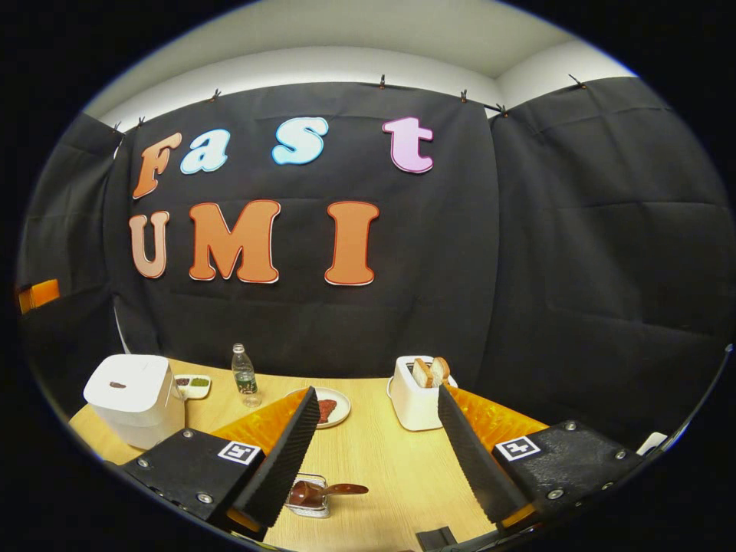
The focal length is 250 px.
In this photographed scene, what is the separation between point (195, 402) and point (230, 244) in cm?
61.0

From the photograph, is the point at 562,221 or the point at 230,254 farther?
the point at 230,254

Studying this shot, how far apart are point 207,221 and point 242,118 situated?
0.49 meters

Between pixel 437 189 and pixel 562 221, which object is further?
pixel 437 189

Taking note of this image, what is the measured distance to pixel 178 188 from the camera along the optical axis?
0.69 m

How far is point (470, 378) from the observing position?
0.86m

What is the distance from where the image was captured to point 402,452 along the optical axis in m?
0.41

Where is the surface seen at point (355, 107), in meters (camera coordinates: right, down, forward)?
(-0.054, -0.724, 0.721)

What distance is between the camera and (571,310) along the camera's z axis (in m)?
0.50

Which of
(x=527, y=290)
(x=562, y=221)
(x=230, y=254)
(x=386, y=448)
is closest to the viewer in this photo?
(x=386, y=448)

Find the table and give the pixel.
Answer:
(372, 460)

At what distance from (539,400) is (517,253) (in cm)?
56.3

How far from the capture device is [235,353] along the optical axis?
56.7cm

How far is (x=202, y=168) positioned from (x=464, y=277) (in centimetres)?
109.9

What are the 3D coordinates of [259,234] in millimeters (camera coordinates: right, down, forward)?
(-362, -159, 751)

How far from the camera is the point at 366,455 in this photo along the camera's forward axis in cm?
40.7

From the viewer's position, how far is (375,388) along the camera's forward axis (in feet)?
2.34

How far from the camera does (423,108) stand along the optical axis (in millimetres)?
750
